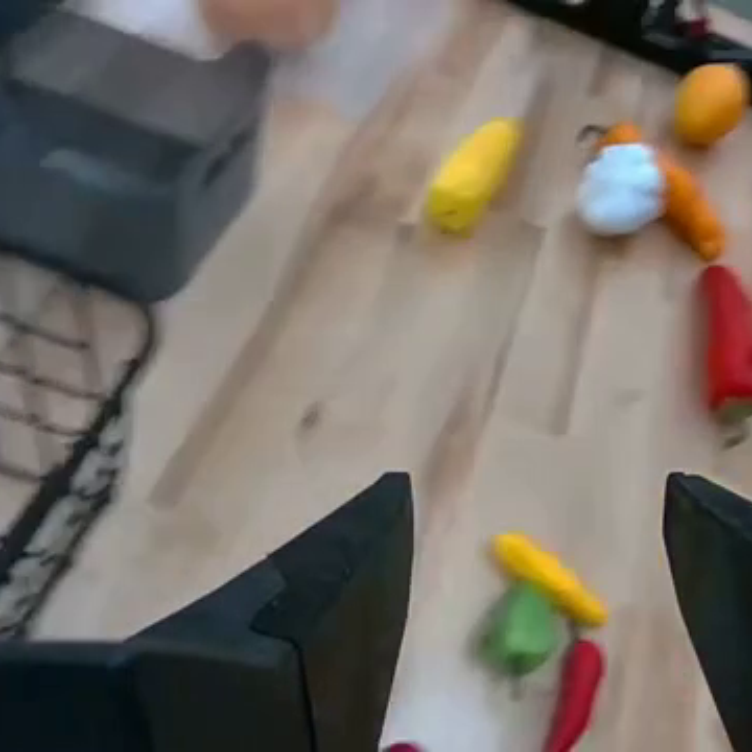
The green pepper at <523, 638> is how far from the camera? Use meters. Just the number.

0.28

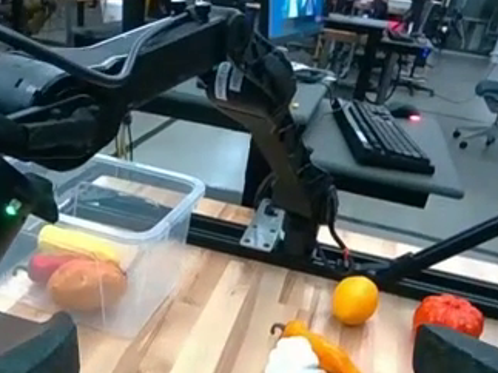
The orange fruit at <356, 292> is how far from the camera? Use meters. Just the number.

0.64

